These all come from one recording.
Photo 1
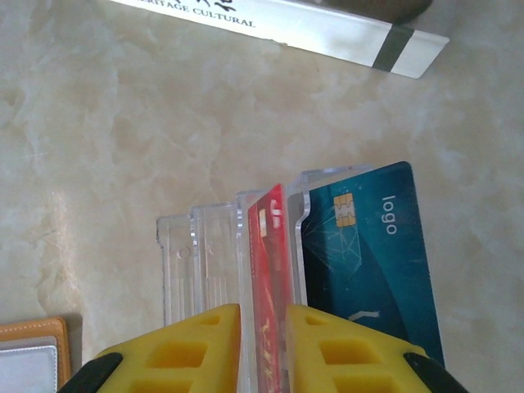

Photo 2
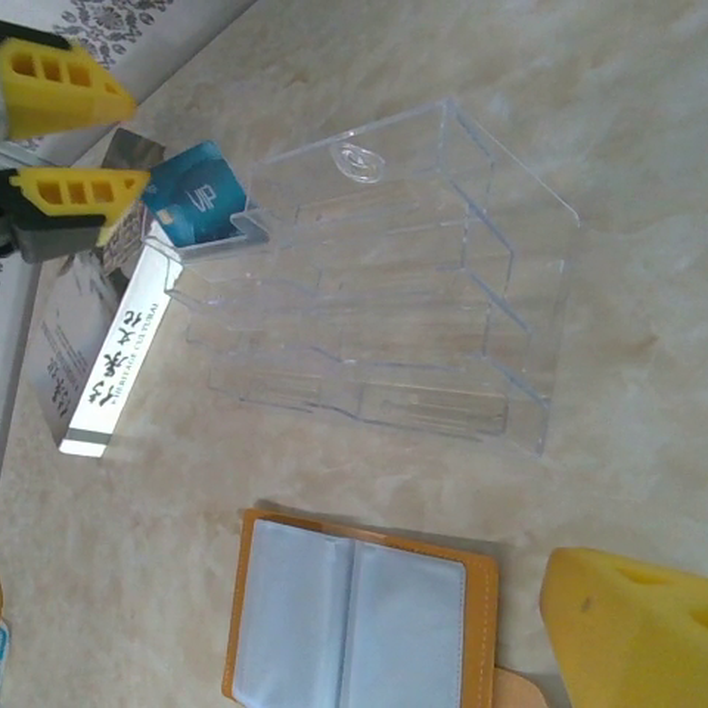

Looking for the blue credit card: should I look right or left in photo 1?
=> right
